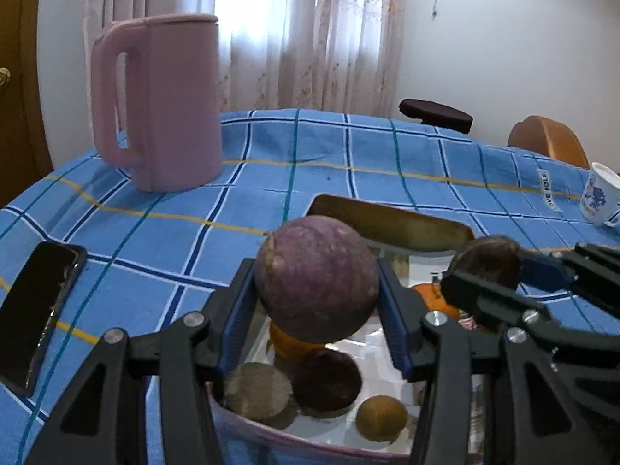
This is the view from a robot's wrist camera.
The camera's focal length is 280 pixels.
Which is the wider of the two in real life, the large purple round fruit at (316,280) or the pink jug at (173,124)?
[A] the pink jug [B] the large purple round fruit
[A]
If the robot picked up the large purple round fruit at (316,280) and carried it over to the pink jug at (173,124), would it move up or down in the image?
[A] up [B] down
[A]
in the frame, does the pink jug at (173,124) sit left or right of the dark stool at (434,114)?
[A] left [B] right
[A]
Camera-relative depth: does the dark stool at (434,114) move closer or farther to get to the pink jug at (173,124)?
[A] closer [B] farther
[A]
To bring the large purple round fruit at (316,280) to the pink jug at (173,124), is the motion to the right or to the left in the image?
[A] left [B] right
[A]
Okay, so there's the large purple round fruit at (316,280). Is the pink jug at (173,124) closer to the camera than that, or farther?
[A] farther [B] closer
[A]
